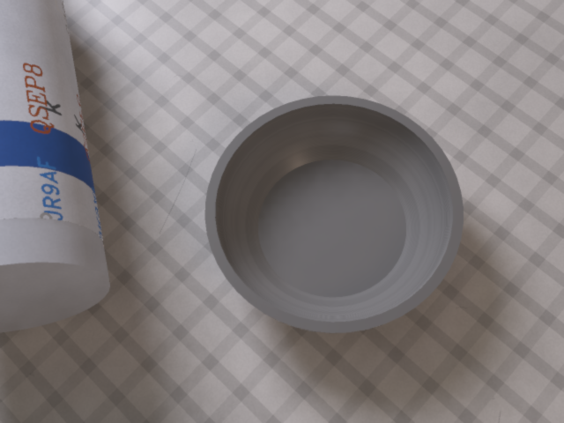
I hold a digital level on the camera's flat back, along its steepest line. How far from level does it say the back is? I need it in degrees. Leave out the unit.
23

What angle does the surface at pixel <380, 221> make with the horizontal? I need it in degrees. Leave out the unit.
0

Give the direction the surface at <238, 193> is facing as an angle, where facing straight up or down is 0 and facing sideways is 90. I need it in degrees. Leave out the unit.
50

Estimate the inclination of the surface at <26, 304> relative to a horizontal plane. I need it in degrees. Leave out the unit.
90

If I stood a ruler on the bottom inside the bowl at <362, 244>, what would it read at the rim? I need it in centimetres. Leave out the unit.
2.0

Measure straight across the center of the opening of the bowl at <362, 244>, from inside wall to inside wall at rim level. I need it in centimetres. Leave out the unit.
8.5

